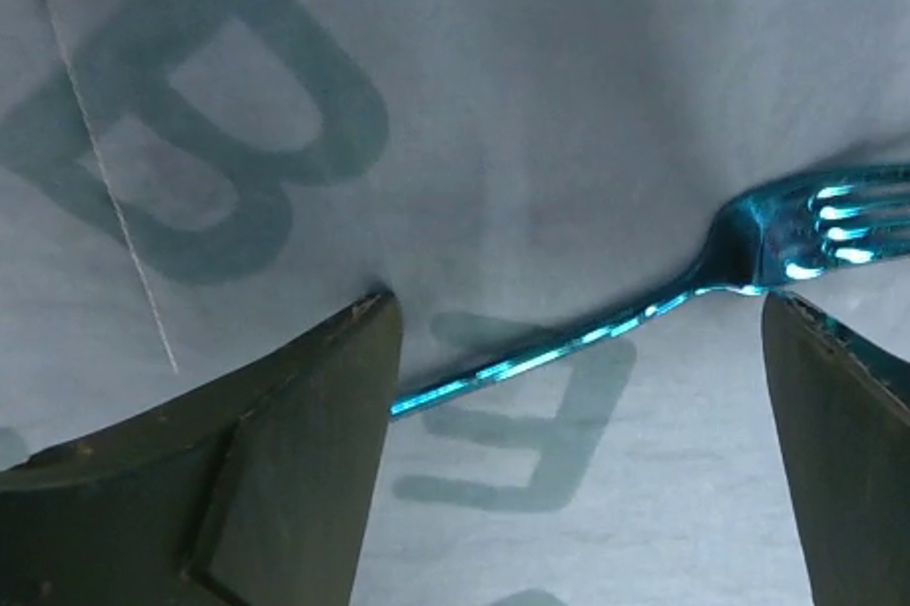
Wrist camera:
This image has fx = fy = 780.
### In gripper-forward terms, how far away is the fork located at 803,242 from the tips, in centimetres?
Approximately 0.8 cm

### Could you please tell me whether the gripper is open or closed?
It is open.

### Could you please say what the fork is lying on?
A pale sheet printed with letters.

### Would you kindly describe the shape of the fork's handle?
The handle is long, thin and nearly straight.

